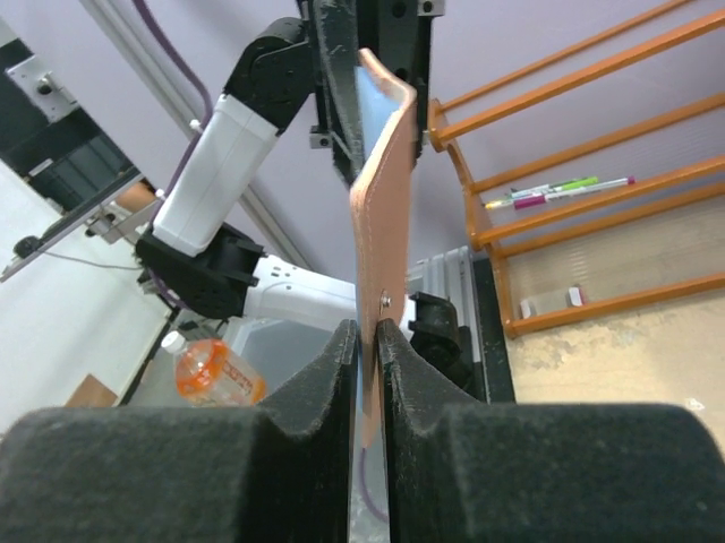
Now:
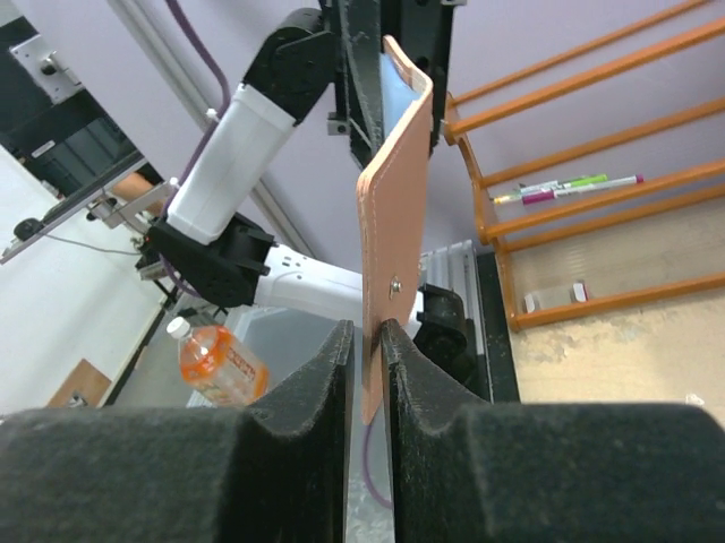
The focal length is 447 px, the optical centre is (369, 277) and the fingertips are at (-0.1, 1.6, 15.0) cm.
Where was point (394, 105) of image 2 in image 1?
[374, 118]
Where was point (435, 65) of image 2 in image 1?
[415, 76]
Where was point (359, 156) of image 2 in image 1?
[342, 169]
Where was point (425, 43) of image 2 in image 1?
[403, 54]
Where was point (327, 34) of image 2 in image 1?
[306, 45]
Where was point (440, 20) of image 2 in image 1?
[417, 31]
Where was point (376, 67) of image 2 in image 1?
[353, 81]
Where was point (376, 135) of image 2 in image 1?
[357, 148]
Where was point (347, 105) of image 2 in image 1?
[328, 118]
